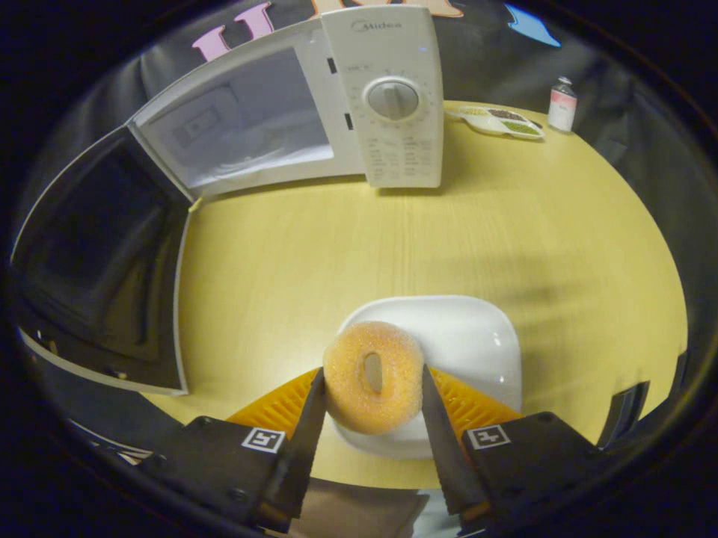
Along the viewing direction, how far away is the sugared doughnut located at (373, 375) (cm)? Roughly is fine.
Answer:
13 cm, roughly.
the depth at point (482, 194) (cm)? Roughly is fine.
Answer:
It's 23 cm away.
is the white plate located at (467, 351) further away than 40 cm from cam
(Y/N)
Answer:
N.
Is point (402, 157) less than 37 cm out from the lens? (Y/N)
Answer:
Y.
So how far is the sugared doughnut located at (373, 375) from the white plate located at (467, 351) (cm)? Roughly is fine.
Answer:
roughly 7 cm
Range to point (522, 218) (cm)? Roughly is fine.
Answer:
I'd say 21 cm.
